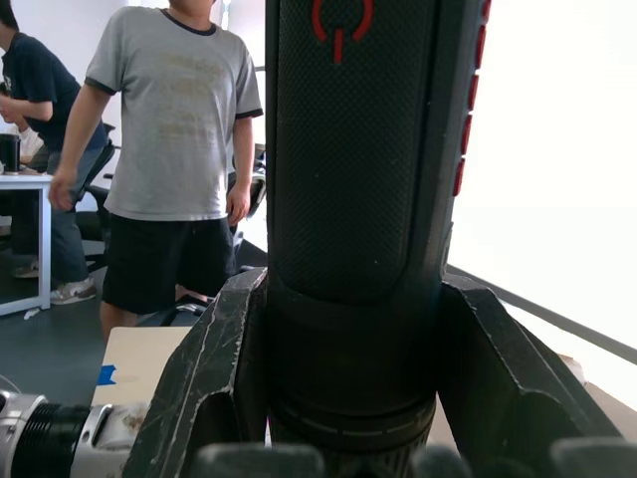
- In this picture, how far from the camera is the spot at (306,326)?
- The camera is 7.0 cm from the spot at (306,326).
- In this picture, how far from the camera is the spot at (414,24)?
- The camera is 5.5 cm from the spot at (414,24).
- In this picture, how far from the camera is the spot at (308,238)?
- The camera is 6.4 cm from the spot at (308,238).
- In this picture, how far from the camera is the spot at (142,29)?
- The camera is 108.7 cm from the spot at (142,29).
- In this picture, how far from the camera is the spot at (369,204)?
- The camera is 6.0 cm from the spot at (369,204).
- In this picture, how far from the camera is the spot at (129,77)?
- The camera is 109.5 cm from the spot at (129,77).
